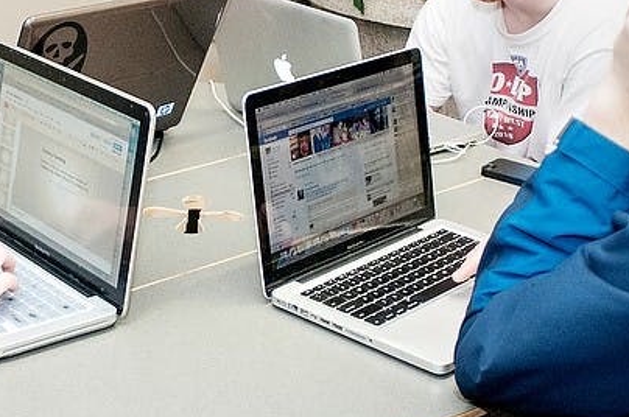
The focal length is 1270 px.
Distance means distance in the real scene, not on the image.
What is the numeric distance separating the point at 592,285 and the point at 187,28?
45.6 inches

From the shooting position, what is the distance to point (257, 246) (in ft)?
5.46

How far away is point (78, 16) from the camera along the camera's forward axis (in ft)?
6.35

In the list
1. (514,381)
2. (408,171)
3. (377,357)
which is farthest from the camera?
(408,171)

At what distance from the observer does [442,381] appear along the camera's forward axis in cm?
147

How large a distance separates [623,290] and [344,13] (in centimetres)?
314

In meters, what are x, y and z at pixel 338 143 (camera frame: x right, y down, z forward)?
(0.03, -0.08, 1.66)

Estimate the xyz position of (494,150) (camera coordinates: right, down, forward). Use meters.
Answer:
(0.32, -0.10, 2.30)

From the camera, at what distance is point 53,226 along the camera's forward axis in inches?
63.4

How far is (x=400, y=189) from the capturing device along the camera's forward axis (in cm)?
179

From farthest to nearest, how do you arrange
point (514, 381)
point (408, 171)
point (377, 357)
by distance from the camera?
point (408, 171) → point (377, 357) → point (514, 381)

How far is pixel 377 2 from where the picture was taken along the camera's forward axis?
13.7 feet

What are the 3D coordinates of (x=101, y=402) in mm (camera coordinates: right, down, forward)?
(-232, 212, 1373)

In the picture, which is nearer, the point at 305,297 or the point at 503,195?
the point at 305,297

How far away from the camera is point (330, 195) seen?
1669 mm

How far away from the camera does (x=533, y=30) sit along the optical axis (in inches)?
96.0

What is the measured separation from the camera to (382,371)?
4.88 ft

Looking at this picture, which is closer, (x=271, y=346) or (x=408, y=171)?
(x=271, y=346)

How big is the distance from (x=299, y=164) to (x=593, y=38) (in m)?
0.95

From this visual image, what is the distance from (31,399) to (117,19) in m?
0.82

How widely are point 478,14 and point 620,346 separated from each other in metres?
1.45

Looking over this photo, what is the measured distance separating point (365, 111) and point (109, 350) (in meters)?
0.48
